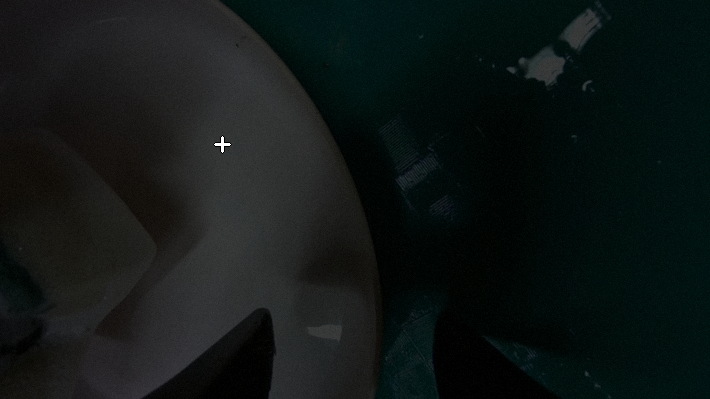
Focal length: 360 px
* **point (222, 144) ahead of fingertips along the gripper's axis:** 4.0 centimeters.
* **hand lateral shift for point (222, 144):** Left: 4.2 centimeters.
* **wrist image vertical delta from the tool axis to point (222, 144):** Up: 3.9 centimeters.
